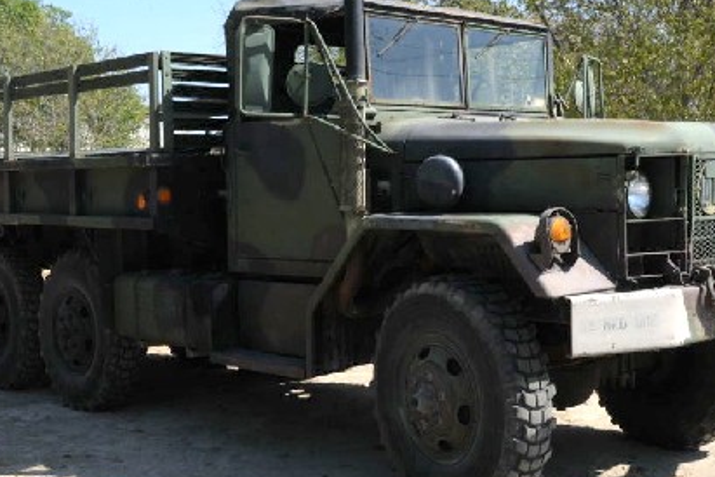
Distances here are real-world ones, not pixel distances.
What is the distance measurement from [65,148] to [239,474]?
350cm

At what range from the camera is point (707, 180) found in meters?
5.44

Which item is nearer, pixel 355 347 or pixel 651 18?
pixel 355 347

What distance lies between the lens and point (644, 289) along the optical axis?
514cm

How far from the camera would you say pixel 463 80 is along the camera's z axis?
6500 mm

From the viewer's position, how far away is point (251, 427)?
7235 mm

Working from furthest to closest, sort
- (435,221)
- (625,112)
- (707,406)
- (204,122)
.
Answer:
1. (625,112)
2. (204,122)
3. (707,406)
4. (435,221)

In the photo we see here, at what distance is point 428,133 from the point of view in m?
5.78

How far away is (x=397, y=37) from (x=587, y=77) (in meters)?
1.59

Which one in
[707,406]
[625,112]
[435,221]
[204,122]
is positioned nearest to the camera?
[435,221]

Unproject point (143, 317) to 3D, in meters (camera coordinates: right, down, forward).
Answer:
(-1.35, 0.50, 7.20)

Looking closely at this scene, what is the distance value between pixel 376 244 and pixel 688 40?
10.1 metres

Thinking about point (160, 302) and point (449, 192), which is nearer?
point (449, 192)

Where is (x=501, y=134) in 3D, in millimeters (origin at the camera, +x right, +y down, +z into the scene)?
(700, -502, 5499)

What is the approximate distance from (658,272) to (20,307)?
16.5ft

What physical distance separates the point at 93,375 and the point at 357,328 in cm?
239

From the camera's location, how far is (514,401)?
193 inches

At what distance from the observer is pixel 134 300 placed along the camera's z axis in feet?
23.8

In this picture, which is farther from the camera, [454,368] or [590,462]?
[590,462]

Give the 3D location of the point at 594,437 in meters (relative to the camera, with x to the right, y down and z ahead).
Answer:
(1.41, 1.18, 6.76)

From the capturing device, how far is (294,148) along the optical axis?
248 inches

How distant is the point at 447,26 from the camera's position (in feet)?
21.4

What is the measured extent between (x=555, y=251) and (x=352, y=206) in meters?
1.29
